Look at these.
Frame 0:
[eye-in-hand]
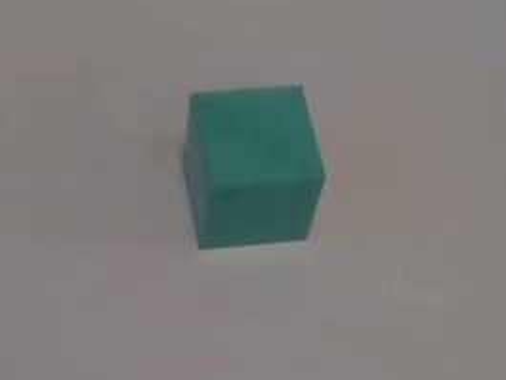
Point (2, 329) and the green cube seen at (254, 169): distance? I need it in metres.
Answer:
Approximately 0.099 m.
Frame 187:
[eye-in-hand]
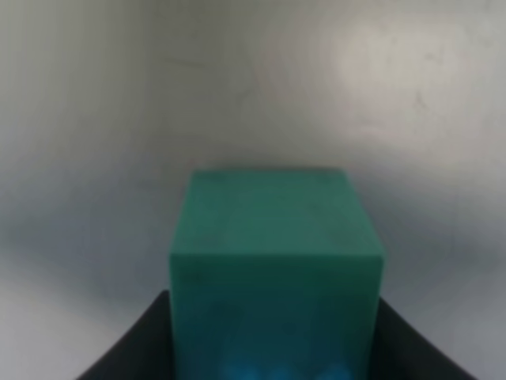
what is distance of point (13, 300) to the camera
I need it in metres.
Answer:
Approximately 0.152 m.
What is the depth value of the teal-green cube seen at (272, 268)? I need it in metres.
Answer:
Approximately 0.090 m.
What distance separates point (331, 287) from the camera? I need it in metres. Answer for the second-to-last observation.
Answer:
Approximately 0.405 m.
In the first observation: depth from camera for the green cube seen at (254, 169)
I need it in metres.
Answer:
Approximately 0.373 m.
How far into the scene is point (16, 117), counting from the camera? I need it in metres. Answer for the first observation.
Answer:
Approximately 0.433 m.
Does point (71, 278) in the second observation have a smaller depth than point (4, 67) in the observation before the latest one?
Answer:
Yes.
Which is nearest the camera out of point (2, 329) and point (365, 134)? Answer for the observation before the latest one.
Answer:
Point (2, 329).
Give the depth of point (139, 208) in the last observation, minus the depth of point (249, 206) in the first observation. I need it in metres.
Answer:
-0.249 m.
